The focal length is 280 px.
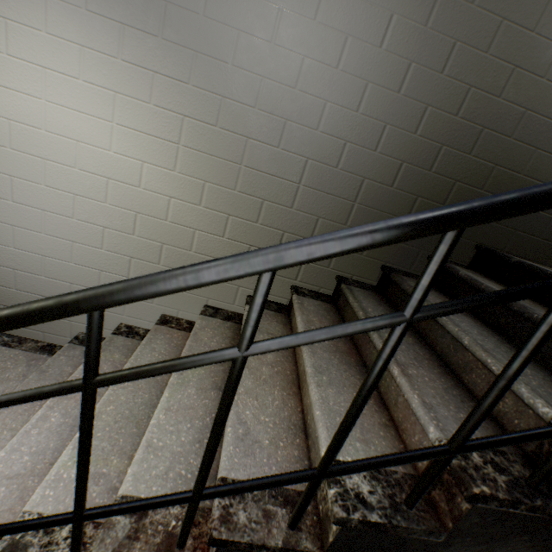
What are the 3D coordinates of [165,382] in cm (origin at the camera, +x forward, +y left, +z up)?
(158, 64, -61)

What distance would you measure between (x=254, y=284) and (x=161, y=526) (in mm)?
1443

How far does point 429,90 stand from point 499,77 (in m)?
0.42

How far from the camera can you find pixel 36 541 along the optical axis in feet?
2.89

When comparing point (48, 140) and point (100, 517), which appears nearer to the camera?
point (100, 517)

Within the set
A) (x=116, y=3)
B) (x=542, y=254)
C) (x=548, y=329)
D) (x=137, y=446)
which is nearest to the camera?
(x=548, y=329)

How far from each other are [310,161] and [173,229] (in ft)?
3.41

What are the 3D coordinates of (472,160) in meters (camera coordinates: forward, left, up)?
(1.81, -1.29, 0.76)

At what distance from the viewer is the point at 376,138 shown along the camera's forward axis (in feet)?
5.74

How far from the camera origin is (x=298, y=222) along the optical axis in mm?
1934

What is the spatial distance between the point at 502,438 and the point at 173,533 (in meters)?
0.99

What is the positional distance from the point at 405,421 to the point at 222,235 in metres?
1.51

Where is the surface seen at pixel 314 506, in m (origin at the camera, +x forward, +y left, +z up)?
(0.89, -0.12, -0.74)

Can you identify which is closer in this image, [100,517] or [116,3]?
[100,517]

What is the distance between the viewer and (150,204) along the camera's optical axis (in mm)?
1862

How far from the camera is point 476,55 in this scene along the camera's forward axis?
5.25 feet

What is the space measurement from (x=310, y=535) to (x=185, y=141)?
1.96m

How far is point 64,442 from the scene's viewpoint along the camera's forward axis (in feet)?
4.30

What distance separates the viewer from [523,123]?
68.6 inches

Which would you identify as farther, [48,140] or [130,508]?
[48,140]

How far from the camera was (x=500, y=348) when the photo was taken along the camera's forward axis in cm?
120

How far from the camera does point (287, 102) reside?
166 centimetres

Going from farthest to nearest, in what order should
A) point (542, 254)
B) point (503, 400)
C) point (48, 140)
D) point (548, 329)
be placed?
point (542, 254) > point (48, 140) > point (503, 400) > point (548, 329)
